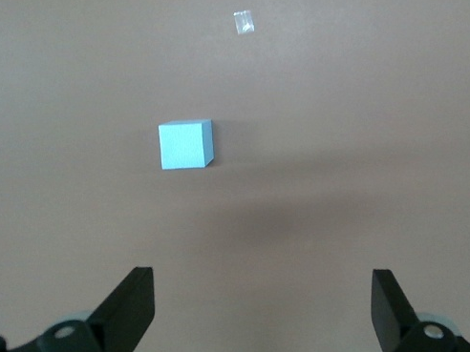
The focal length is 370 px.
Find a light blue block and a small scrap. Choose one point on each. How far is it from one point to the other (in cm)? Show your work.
Light blue block: at (184, 144), depth ≈ 50.1 cm
Small scrap: at (244, 23), depth ≈ 53.1 cm
Gap across the image ≈ 19.0 cm
Depth gap = 53.1 - 50.1 = 3.0 cm
Distance = √(gap across the image² + depth gap²) = √(19.0² + 3.0²) = 19.2 cm
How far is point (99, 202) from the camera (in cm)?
57.8
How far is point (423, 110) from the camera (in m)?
0.554
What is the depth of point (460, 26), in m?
0.533
